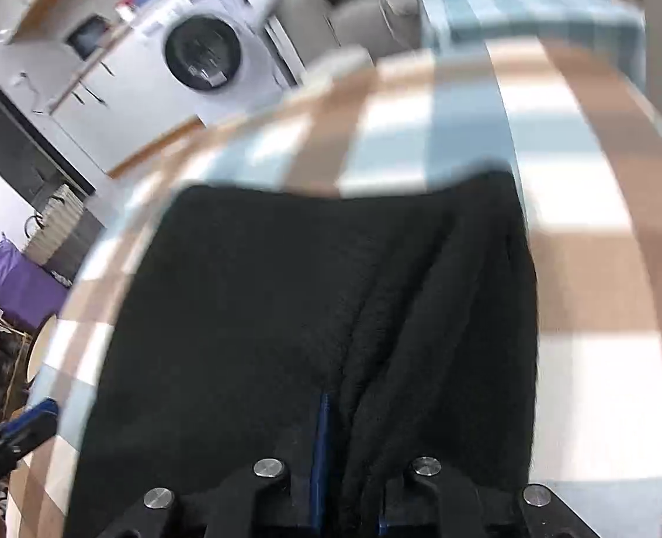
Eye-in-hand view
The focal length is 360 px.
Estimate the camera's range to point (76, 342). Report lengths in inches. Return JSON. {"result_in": 11.6}
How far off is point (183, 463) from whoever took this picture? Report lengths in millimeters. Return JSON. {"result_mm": 149}
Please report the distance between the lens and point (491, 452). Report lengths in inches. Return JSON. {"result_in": 3.9}
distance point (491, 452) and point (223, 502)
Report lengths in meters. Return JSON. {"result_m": 0.088}
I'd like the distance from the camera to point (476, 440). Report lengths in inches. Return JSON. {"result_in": 4.1}
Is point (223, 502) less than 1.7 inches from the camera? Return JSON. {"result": false}
